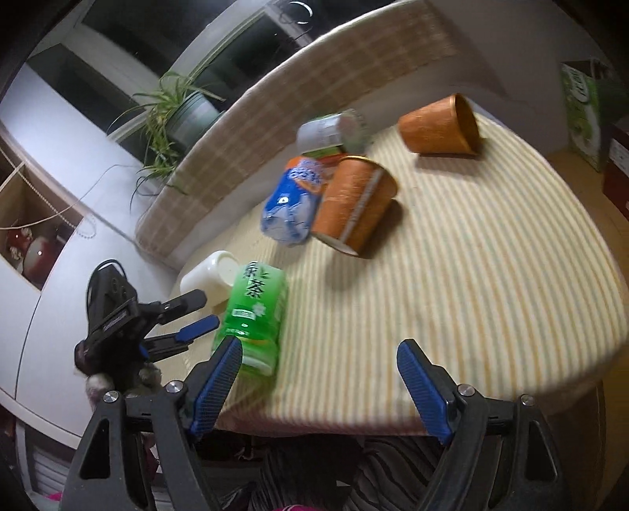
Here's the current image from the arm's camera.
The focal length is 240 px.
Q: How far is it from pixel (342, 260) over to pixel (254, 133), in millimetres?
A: 318 millimetres
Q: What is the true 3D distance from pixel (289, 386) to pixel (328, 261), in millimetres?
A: 142 millimetres
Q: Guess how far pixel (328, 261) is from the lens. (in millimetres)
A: 274 millimetres
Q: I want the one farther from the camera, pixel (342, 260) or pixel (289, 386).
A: Pixel (342, 260)
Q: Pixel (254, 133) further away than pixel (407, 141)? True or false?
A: True
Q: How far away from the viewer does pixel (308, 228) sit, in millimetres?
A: 315 millimetres
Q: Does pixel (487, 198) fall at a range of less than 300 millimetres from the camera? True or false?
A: True
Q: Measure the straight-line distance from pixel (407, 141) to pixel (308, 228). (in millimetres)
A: 171 millimetres
